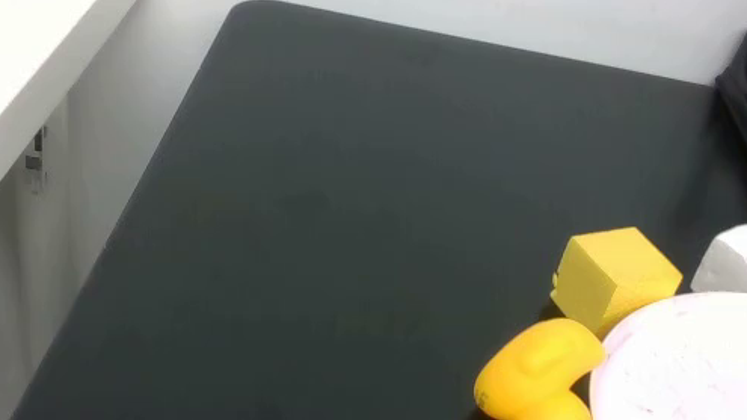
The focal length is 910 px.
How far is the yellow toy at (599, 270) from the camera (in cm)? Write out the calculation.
True size: about 4.2 cm
Opposite edges: (569, 240), (637, 309)
Size in the image = sqrt((637 - 569)^2 + (309 - 240)^2) = 97 px
Depth = focal length * true size / size in the image = 910 * 4.2 / 97 = 39.4 cm
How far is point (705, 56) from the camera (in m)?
0.667
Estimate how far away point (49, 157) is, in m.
0.752
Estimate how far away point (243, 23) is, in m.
0.625
